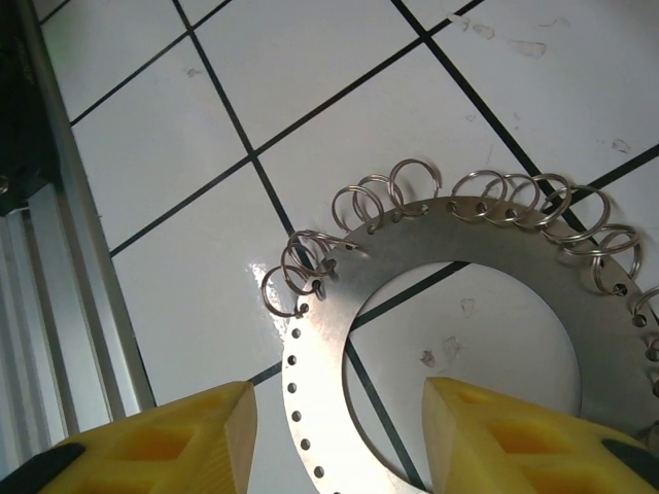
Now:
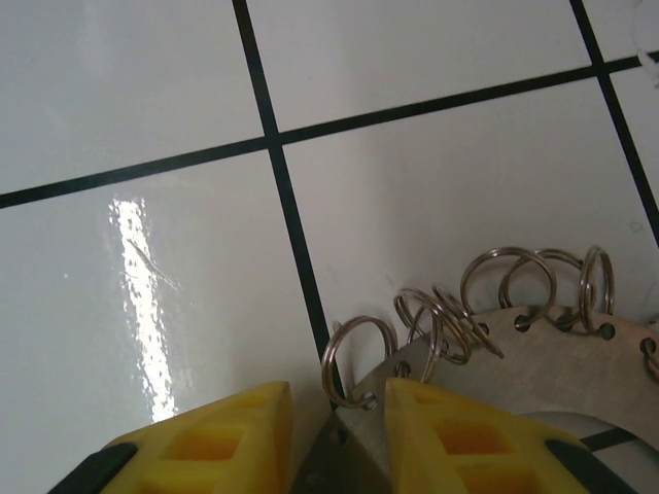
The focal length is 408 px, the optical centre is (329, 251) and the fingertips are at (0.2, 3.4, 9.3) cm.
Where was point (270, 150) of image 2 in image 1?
[252, 161]
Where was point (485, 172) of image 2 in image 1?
[368, 126]
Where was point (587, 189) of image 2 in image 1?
[433, 109]
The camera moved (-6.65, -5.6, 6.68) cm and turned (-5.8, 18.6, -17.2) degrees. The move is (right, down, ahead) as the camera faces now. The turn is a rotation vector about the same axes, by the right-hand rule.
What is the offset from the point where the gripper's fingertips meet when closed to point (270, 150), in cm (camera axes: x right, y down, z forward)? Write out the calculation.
Same point in image 1: (252, 161)
Lens distortion: small
Corrected for the turn = (252, 161) rotated by (5.8, -18.6, 17.2) degrees = (141, 60)
Disparity in x = 141 - 270 = -129 px
Pixels from centre = 141 - 329 = -188 px
Depth = (focal length · move right - pixels from centre · move ahead) / disparity = (408 · (-6.65) - (-188) · 6.68) / (-129) = (-2713.2 - (-1255.84)) / (-129) = -1457.36 / (-129) = 11.3 cm
Right of the camera = (x - centre x) · depth / focal length = (270 - 329) · 11.3 / 408 = -1.6 cm
Down from the camera = (y - centre y) · depth / focal length = (150 - 251) · 11.3 / 408 = -2.8 cm
From the fingertips = (right, down, depth) - fingertips = (-1.6, -2.8, 11.3) - (0.2, 3.4, 9.3) = (-1.8, -6.2, 2.0) cm
If I closed now, would that point be between the fingertips? no
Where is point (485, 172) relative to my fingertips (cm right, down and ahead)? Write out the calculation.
Same point in image 1: (368, 126)
Lens distortion: small
Corrected for the turn = (368, 126) rotated by (5.8, -18.6, 17.2) degrees = (279, 76)
Disparity in x = 279 - 485 = -206 px
Pixels from centre = 279 - 329 = -50 px
Depth = (focal length · move right - pixels from centre · move ahead) / disparity = (408 · (-6.65) - (-50) · 6.68) / (-206) = (-2713.2 - (-334)) / (-206) = -2379.2 / (-206) = 11.5 cm
Right of the camera = (x - centre x) · depth / focal length = (485 - 329) · 11.5 / 408 = 4.4 cm
Down from the camera = (y - centre y) · depth / focal length = (172 - 251) · 11.5 / 408 = -2.2 cm
From the fingertips = (right, down, depth) - fingertips = (4.4, -2.2, 11.5) - (0.2, 3.4, 9.3) = (4.2, -5.6, 2.2) cm
If I closed now, would that point be between the fingertips? no
